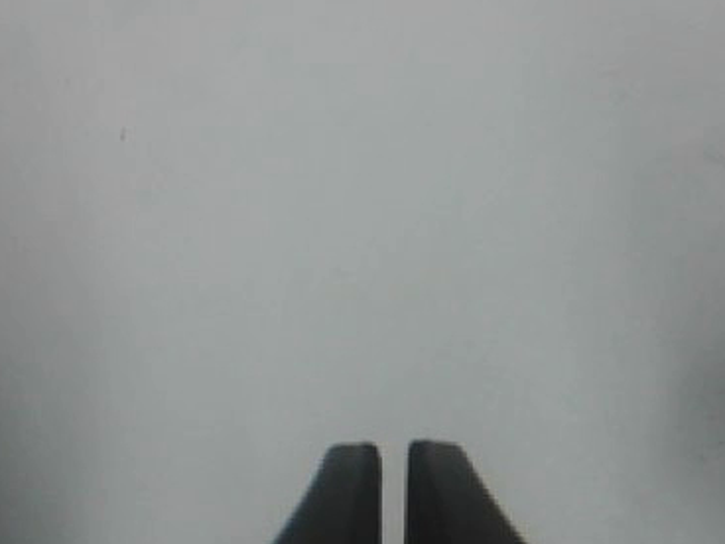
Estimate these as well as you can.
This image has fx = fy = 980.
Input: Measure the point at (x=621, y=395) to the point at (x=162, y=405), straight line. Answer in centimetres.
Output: 12.3 centimetres
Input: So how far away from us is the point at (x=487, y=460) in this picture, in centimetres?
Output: 20.9 centimetres
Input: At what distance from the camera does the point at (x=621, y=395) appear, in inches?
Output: 7.7 inches
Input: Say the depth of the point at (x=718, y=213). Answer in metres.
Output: 0.187 metres
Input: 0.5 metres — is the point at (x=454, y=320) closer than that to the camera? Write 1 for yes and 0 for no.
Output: 1
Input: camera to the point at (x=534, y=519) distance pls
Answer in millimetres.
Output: 203 millimetres
